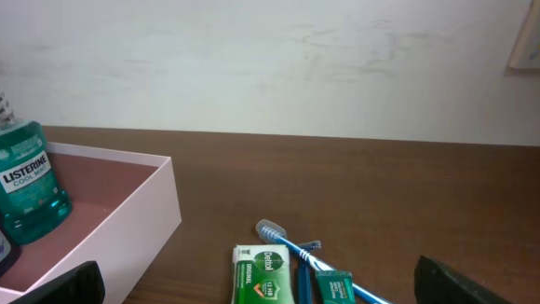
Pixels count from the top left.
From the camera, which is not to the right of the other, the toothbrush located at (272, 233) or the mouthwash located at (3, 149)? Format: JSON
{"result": "the mouthwash"}

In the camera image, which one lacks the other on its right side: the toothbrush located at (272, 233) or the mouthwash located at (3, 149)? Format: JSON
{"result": "the toothbrush"}

